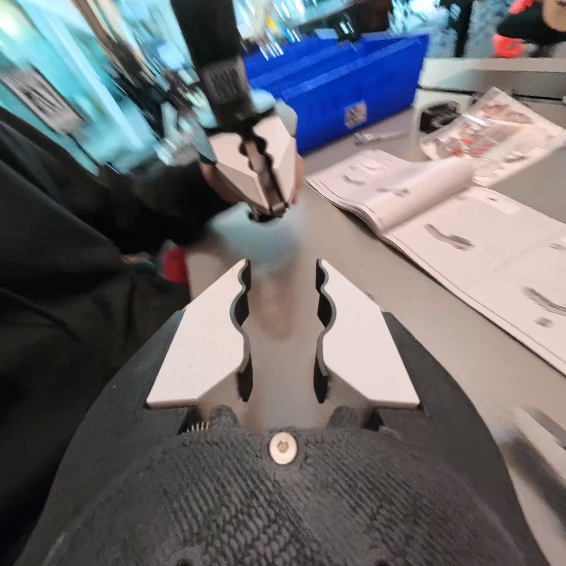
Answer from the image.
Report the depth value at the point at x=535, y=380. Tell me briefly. Close to 14.9 centimetres.
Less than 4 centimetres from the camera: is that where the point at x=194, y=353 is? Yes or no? no
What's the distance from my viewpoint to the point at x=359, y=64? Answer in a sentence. It's roughly 38.7 centimetres from the lens.
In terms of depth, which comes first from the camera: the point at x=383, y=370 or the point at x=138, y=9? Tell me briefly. The point at x=383, y=370, I think.
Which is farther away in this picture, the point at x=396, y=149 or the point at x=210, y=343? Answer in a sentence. That would be the point at x=396, y=149.
